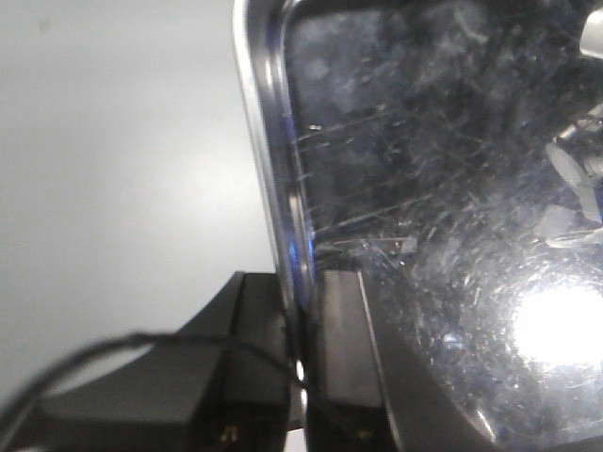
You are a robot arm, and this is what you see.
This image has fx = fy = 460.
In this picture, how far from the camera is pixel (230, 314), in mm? Pixel (230, 314) sits about 97 mm away.
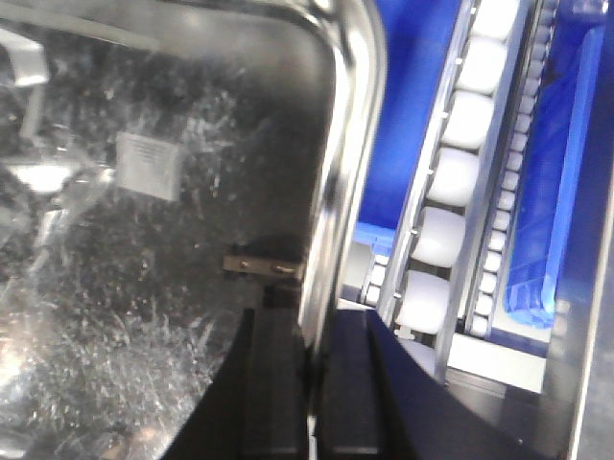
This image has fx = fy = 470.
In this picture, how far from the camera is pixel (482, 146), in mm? Pixel (482, 146) sits about 272 mm away.
